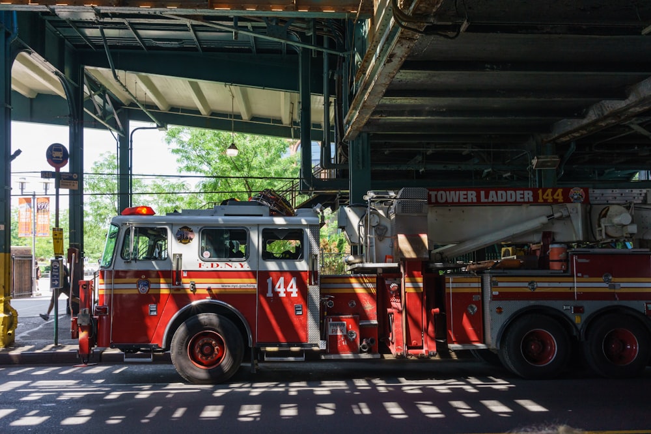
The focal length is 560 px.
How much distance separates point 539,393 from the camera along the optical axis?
329 inches

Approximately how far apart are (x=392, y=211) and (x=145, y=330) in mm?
4620

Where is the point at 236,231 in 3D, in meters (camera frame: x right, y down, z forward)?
(-1.49, 0.25, 9.35)

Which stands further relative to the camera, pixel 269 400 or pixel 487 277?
pixel 487 277

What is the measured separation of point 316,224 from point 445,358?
14.9 feet

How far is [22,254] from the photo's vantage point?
3766cm

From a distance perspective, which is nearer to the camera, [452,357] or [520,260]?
[520,260]

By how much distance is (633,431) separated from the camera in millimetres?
6285

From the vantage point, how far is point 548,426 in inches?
256

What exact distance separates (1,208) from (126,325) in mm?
5723

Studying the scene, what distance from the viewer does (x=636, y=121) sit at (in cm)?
1350

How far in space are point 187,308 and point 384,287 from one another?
3.30 meters

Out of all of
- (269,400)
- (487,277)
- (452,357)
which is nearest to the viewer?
(269,400)

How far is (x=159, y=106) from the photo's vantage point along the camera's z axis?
77.5 ft

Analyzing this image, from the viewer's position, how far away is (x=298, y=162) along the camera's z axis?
3045 cm

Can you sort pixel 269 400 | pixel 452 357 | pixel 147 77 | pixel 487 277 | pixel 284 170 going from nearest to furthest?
pixel 269 400, pixel 487 277, pixel 452 357, pixel 147 77, pixel 284 170

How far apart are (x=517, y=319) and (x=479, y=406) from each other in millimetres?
2494

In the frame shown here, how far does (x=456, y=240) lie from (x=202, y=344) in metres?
5.00

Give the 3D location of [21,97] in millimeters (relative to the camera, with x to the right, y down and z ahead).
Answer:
(-12277, -4842, 22562)

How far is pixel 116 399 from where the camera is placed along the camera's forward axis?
26.2 ft

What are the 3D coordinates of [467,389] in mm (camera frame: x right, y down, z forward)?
(2206, 2676, 8656)

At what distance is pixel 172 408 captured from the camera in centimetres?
748
